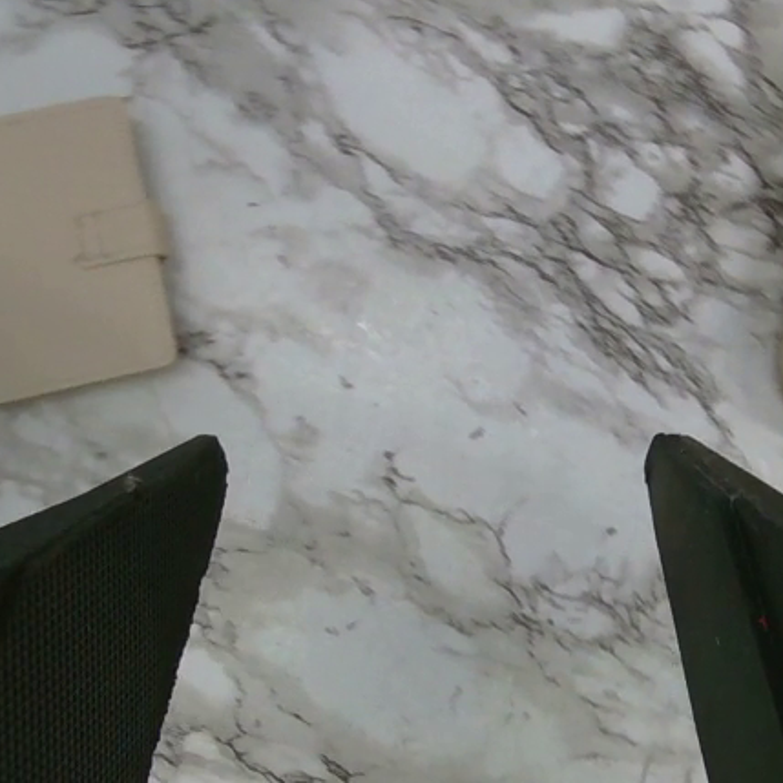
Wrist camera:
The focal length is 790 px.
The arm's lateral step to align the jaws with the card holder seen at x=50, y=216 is 5.8 inches to the left.
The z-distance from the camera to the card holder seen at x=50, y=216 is 11.4 inches.
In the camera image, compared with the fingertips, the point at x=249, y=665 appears lower.
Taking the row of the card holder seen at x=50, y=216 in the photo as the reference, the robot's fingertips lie below it.
